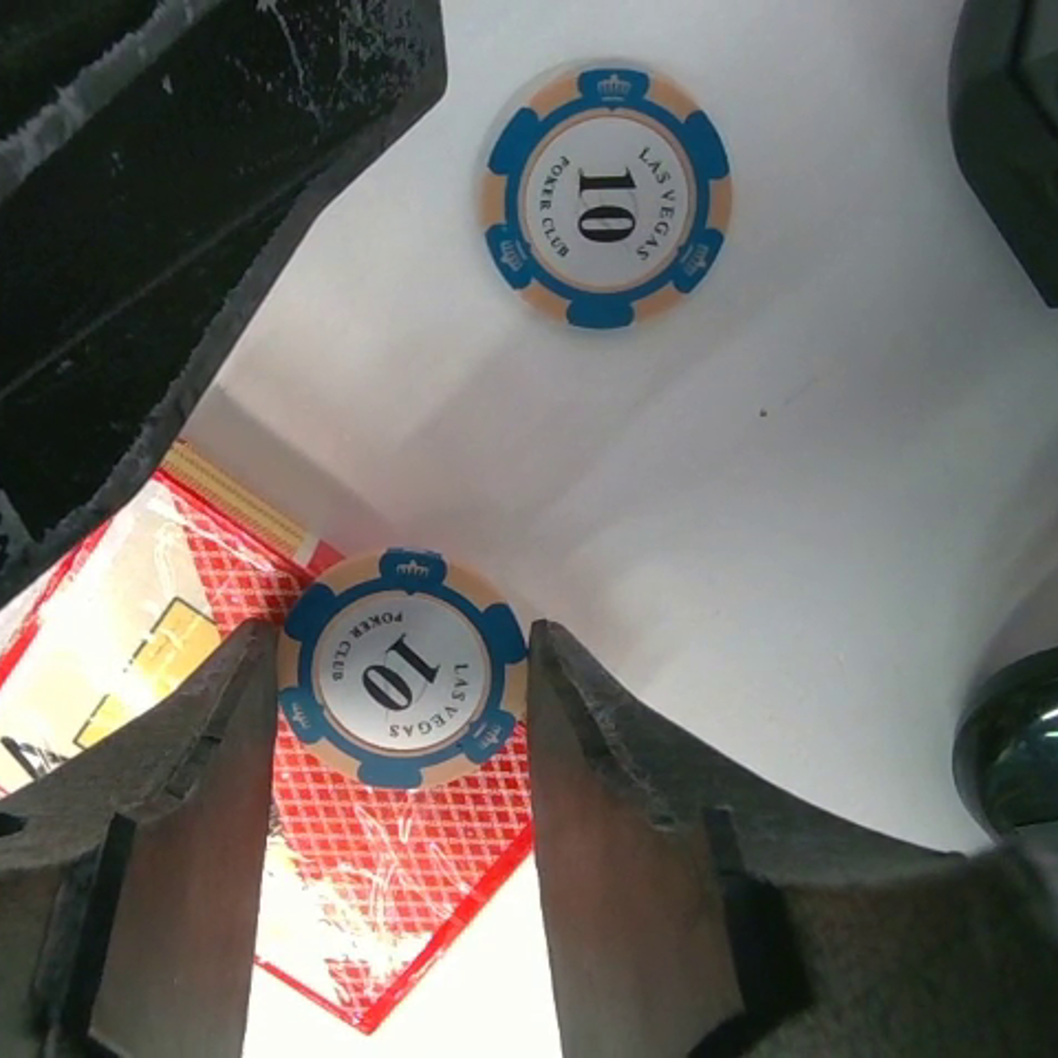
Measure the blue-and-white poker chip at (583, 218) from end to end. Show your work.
Real size ≈ 3.9 cm
Endpoints: (515, 287), (696, 106)
Size in pixels = √((696 − 515)² + (287 − 106)²) = 256 px
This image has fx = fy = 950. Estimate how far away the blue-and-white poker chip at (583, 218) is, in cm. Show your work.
Depth = focal length × real size / size in pixels = 950 × 3.9 / 256 = 14.5 cm
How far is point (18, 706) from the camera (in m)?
0.156
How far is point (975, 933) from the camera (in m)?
0.035
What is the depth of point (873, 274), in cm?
15.5
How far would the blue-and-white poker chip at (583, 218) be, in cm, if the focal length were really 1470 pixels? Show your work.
Depth = focal length × real size / size in pixels = 1470 × 3.9 / 256 = 22.4 cm
